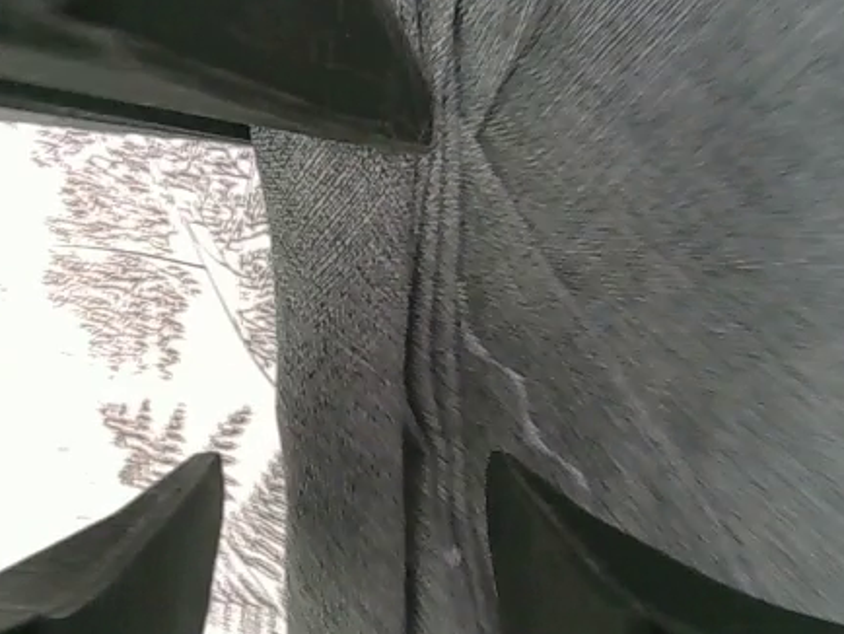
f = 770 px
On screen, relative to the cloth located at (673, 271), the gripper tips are lower.
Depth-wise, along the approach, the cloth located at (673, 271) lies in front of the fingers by 0.025 m.
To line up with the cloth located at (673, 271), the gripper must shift right.
